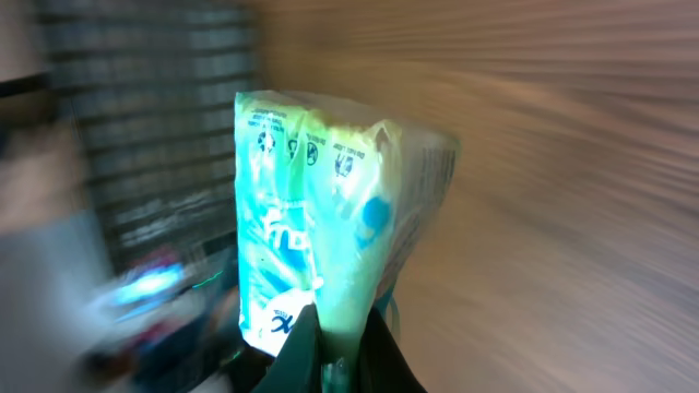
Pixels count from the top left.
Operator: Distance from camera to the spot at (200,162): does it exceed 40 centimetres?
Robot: Yes
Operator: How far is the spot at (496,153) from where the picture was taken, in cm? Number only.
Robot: 22.6
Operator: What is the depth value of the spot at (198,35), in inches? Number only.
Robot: 18.2
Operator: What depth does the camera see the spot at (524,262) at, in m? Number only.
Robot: 0.223
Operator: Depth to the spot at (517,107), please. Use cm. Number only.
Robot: 20.8
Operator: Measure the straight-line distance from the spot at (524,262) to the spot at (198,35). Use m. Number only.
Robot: 0.463
